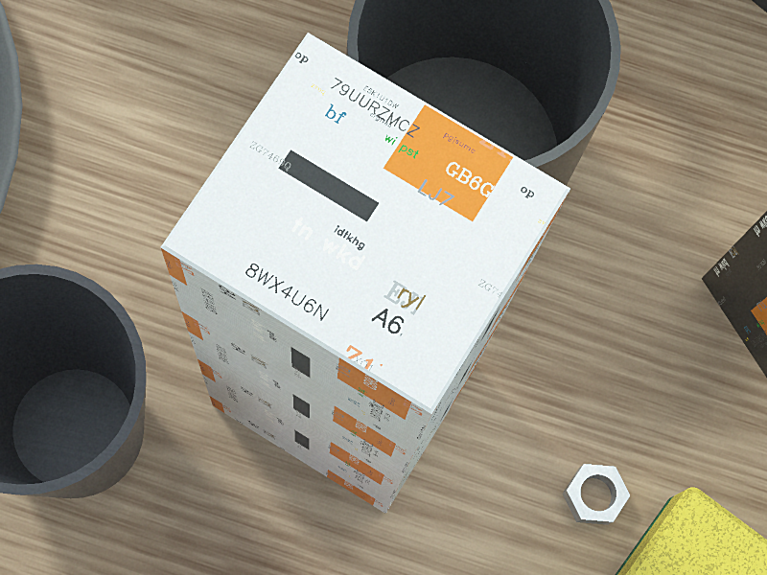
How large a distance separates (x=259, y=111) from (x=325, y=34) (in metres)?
0.234

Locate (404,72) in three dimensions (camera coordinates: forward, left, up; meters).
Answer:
(0.582, -0.008, 0.080)

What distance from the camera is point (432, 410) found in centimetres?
34.6

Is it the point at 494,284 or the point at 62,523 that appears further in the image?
the point at 62,523

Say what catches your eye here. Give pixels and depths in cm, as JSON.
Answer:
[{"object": "nut", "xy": [612, 483], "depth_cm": 54.3}]

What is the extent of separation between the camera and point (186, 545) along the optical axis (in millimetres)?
539

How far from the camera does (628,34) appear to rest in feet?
1.950

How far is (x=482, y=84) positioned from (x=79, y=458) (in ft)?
0.659

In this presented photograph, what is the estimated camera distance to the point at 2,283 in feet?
1.522

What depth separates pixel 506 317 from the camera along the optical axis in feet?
1.851

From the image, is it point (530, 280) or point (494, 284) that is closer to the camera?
point (494, 284)

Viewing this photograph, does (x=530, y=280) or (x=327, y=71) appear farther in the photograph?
(x=530, y=280)

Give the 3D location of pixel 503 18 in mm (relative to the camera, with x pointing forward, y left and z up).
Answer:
(544, -42, 94)

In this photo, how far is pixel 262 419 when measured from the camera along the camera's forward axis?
50.9cm

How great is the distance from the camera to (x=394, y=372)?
347 millimetres

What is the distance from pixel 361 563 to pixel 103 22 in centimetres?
22.3

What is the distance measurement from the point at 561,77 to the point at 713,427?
0.137 metres

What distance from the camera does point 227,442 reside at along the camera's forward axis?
0.548m
